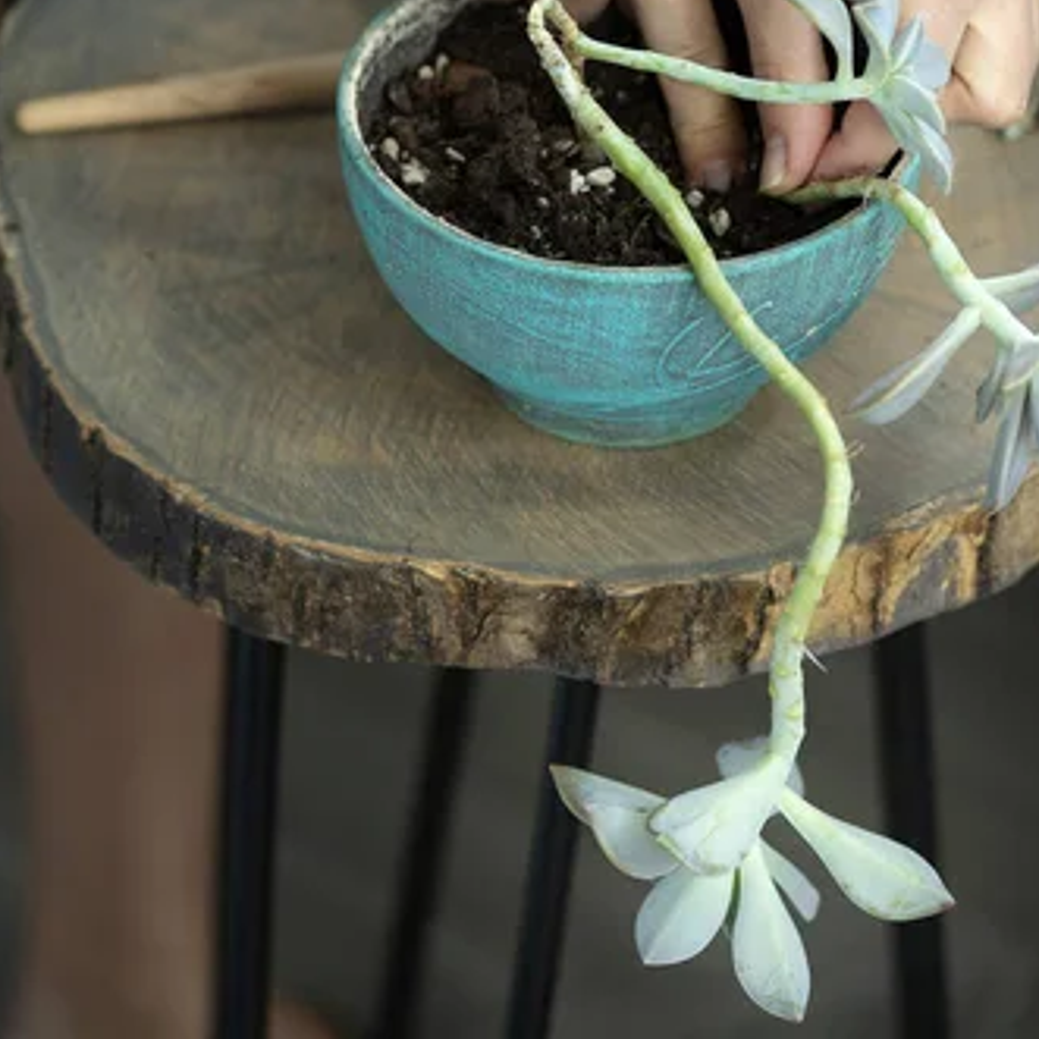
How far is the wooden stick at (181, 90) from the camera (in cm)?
82.4
